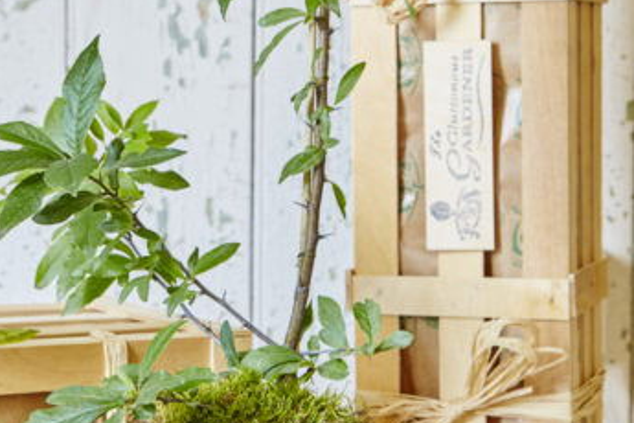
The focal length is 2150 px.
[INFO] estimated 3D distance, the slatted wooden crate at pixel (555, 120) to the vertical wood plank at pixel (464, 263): 0.1 m
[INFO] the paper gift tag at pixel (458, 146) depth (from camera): 1.4 m
